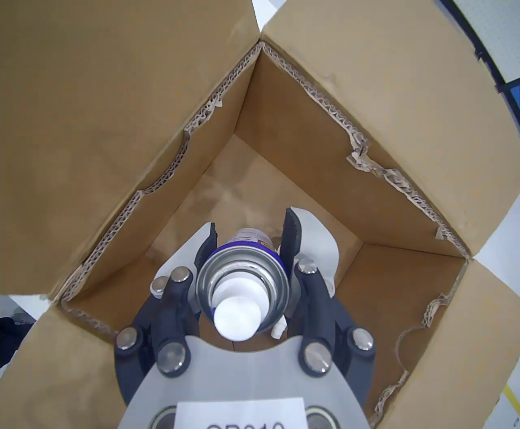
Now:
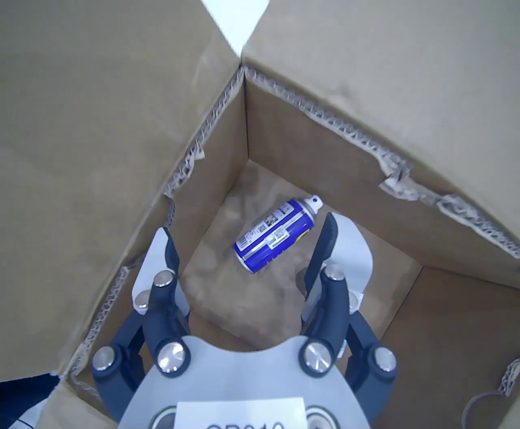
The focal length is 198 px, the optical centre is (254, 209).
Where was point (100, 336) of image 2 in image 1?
[93, 265]
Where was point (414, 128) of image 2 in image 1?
[375, 117]
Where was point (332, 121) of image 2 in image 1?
[322, 100]
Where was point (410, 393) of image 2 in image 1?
hidden
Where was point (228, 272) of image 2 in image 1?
hidden
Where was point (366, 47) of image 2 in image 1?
[351, 51]
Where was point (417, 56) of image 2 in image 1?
[383, 66]
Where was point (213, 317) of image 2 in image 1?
hidden
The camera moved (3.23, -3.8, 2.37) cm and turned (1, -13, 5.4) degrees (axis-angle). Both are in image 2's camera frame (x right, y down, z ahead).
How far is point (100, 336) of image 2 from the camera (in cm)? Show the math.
In image 1: (93, 265)
Lens distortion: too large to triangulate
Estimated depth ≈ 13.2 cm
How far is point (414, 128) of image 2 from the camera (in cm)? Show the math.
In image 1: (375, 117)
Lens distortion: too large to triangulate
Estimated depth ≈ 11.2 cm
